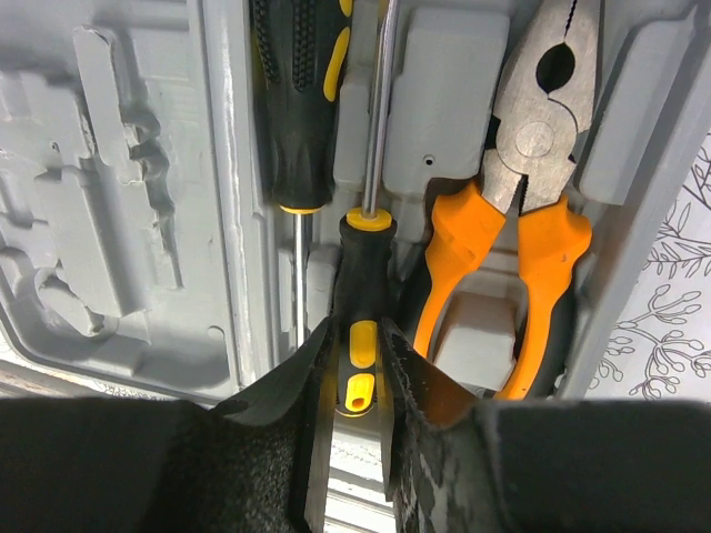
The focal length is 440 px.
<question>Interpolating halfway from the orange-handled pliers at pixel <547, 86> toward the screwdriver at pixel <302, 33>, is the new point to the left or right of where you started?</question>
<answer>left</answer>
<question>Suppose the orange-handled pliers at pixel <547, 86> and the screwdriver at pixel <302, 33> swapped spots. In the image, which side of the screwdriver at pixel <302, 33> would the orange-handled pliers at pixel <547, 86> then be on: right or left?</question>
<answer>left</answer>
